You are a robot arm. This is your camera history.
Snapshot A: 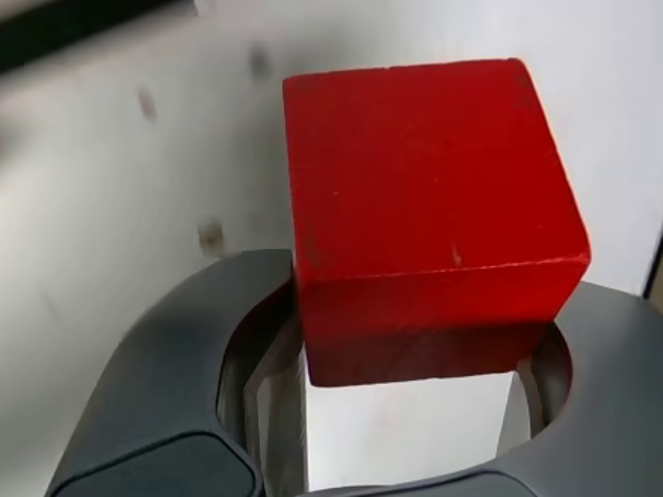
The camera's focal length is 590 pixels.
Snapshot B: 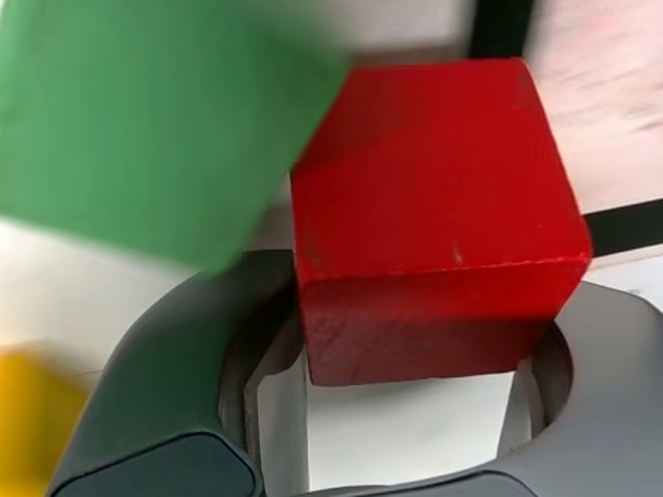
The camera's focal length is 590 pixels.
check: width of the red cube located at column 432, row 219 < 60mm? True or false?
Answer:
True.
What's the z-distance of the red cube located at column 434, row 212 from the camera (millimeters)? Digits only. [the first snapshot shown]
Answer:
82
